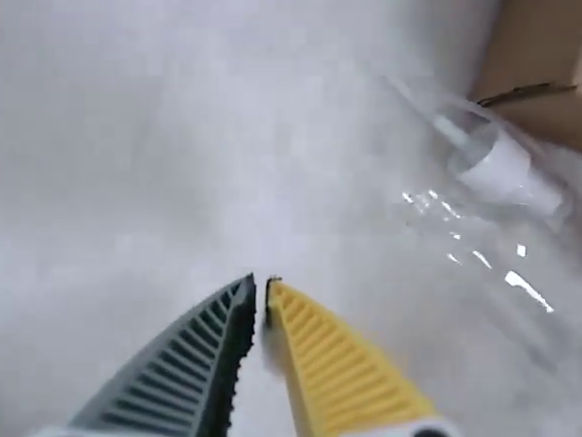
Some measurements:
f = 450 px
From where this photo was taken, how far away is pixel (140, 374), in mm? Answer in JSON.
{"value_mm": 89}

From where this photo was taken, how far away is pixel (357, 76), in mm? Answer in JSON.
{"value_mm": 165}

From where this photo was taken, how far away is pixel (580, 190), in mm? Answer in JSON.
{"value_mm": 180}

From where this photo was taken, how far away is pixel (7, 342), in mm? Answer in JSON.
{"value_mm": 155}

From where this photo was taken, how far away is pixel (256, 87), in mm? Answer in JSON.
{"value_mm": 160}

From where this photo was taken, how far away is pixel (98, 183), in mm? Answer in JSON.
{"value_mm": 155}

